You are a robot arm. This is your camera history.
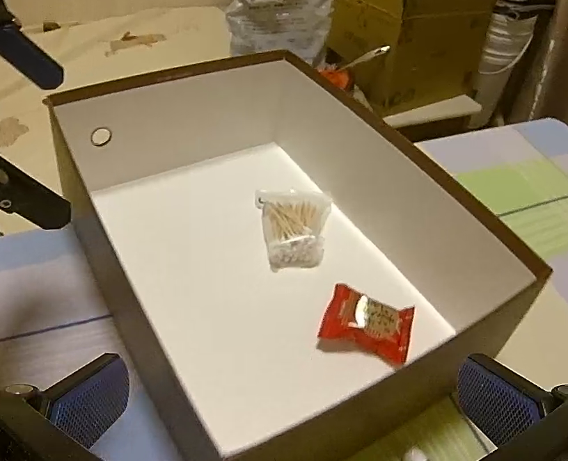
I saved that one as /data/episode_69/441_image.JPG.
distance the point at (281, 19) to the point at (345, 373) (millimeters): 977
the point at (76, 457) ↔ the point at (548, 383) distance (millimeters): 391
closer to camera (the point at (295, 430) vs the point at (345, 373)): point at (295, 430)
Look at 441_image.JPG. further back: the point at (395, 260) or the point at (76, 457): point at (395, 260)
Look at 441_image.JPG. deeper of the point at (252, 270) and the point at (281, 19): point at (281, 19)
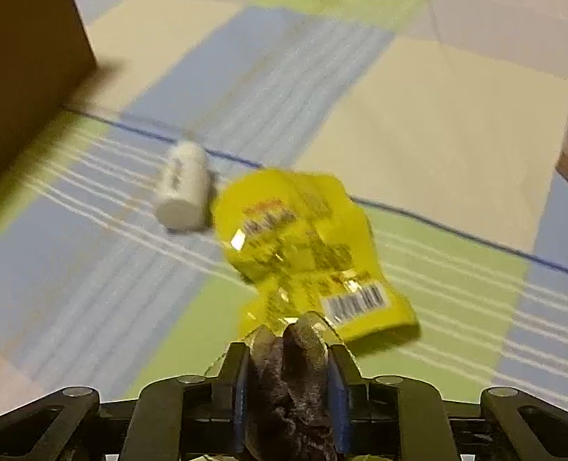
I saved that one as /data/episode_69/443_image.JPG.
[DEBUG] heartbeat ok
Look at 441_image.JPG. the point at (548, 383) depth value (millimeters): 362
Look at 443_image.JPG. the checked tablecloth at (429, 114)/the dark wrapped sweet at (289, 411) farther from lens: checked tablecloth
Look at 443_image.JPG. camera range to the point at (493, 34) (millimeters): 362
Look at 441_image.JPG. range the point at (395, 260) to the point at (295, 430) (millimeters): 252
